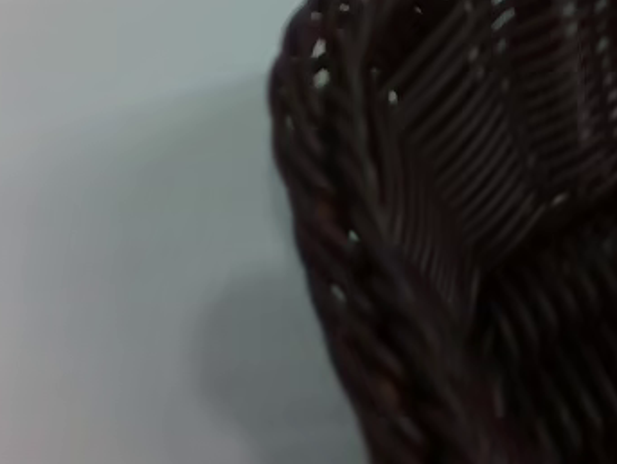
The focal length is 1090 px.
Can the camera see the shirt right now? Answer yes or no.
no
